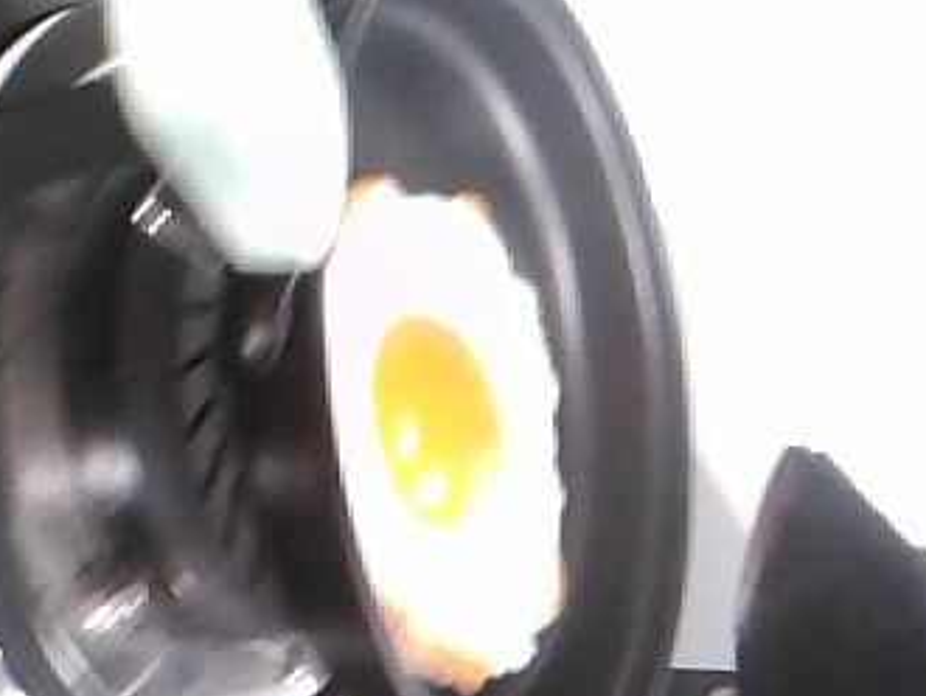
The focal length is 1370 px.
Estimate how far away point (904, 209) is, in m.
0.630
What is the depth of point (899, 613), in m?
0.083
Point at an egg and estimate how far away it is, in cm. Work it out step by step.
Location: (441, 377)
Edge pixels: (418, 194), (480, 687)
Span in the image = √((480 - 418)² + (687 - 194)²) = 497 px
Real span ≈ 9.5 cm
Depth = focal length × real span / span in the image = 1370 × 9.5 / 497 = 26.2 cm
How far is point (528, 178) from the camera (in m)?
0.336
